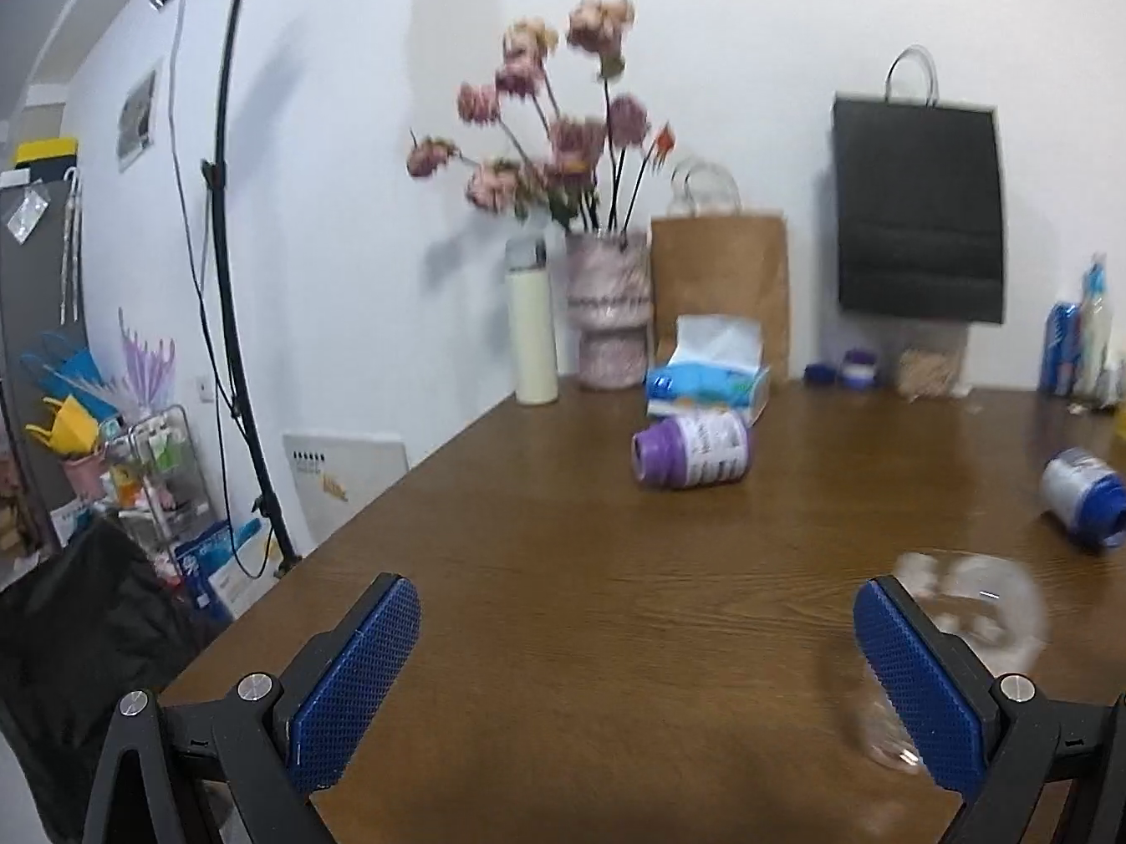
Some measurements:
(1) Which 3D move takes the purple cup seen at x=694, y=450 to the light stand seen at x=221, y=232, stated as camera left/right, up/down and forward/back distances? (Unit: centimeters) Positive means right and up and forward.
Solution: (-69.7, 32.5, 13.4)
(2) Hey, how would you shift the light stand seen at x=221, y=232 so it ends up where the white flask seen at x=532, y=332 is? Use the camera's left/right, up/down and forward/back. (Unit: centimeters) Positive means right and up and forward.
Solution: (50.7, -17.4, 12.4)
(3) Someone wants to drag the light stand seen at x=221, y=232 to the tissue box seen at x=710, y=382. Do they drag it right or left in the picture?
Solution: right
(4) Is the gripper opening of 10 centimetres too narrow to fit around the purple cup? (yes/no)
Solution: no
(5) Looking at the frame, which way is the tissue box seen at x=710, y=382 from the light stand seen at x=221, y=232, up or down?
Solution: down
